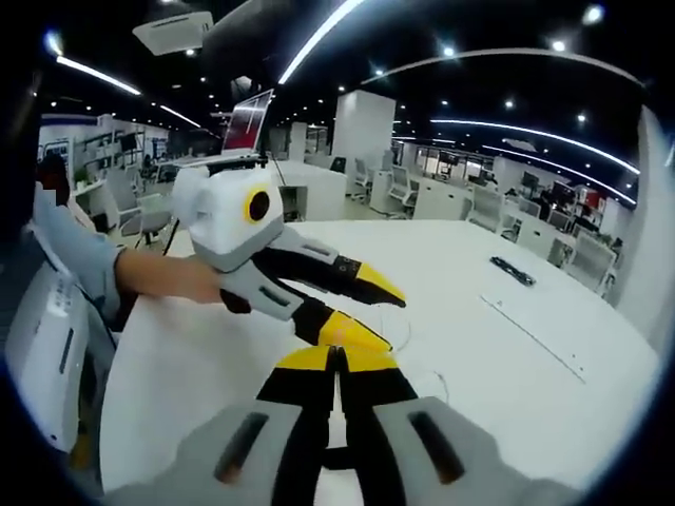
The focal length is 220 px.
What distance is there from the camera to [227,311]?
259 millimetres

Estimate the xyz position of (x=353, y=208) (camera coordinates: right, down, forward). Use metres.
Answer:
(0.292, -0.712, 3.721)

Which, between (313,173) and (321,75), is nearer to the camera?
(313,173)

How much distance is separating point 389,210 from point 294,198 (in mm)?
1762

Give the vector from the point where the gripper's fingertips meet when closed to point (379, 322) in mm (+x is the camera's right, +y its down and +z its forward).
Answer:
(45, 39, 151)

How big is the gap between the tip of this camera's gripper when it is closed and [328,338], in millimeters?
18

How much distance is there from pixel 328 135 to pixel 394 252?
18.055ft

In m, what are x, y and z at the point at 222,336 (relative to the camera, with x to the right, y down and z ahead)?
(-0.131, 0.099, 0.217)

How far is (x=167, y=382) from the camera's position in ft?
0.46

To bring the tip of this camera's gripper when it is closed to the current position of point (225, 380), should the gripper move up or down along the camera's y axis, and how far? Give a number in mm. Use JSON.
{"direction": "down", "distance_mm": 69}

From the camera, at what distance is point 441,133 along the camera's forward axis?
4860mm

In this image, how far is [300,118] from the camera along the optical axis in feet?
16.49

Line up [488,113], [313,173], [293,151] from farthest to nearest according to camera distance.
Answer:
1. [293,151]
2. [488,113]
3. [313,173]

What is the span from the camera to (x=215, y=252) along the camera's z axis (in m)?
0.14

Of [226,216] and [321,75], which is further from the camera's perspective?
[321,75]

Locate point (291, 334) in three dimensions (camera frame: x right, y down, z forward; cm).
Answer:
(-5.2, 9.8, 24.2)

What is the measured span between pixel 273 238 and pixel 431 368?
216 mm

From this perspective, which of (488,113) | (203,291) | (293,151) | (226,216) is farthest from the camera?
(293,151)

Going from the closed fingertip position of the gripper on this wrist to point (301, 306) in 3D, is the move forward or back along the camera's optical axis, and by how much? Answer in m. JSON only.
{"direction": "forward", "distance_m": 0.021}

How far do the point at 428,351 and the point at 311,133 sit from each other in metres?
5.95

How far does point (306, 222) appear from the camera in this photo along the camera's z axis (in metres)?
0.63

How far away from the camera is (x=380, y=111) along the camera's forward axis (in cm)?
414.6

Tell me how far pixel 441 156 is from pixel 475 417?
568.4 centimetres

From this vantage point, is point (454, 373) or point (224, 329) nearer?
point (454, 373)

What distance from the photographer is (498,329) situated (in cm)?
26.5

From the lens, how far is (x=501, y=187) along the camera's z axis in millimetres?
4272

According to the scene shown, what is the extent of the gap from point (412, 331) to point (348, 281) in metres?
0.14
